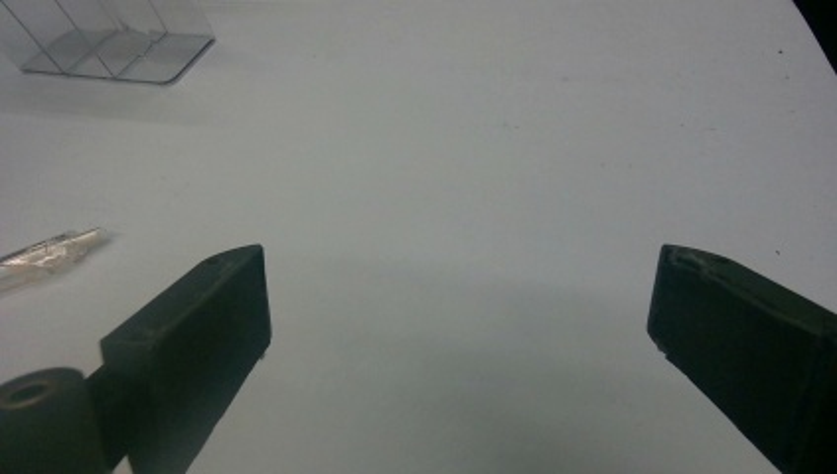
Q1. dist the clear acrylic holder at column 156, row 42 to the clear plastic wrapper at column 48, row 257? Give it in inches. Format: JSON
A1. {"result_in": 6.8}

